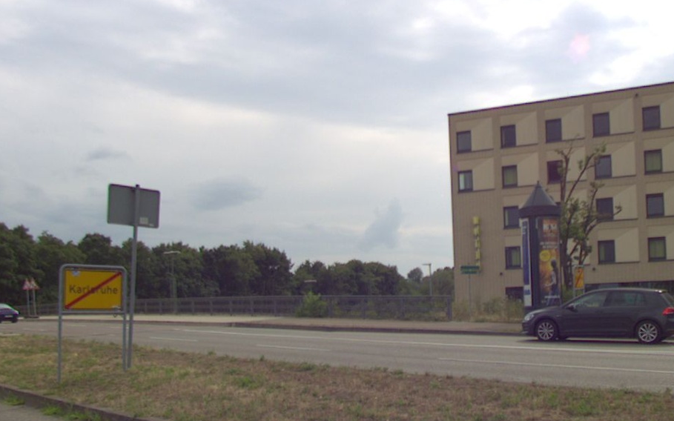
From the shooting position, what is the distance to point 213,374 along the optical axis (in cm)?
1085

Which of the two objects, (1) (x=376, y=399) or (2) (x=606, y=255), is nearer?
(1) (x=376, y=399)

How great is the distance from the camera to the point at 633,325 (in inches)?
721

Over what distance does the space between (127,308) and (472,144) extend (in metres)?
43.3

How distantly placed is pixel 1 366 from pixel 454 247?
41.1 m

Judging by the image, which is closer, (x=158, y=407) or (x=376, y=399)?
(x=376, y=399)

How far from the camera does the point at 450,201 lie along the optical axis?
2078 inches

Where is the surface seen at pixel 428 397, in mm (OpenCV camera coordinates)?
(1013, 2007, 7960)

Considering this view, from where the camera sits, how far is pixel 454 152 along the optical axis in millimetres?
53080

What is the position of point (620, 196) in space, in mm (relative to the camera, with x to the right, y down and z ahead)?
(18576, -910, 47679)

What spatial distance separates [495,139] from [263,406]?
45.7 m

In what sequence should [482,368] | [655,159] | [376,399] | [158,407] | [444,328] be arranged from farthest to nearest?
[655,159], [444,328], [482,368], [158,407], [376,399]

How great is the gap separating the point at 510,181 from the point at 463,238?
4988 mm

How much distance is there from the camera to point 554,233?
28.5 meters

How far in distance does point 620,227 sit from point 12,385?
43015 millimetres

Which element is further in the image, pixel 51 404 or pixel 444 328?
pixel 444 328

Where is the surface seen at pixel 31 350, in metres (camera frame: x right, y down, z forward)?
(-6.50, 2.93, 15.98)

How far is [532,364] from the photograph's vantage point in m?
12.9

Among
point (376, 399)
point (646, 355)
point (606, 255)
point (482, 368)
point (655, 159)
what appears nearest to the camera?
point (376, 399)

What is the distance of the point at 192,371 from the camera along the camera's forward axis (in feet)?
37.0

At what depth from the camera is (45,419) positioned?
9.22m

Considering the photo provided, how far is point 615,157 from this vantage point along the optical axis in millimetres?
48088

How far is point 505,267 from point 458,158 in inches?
326
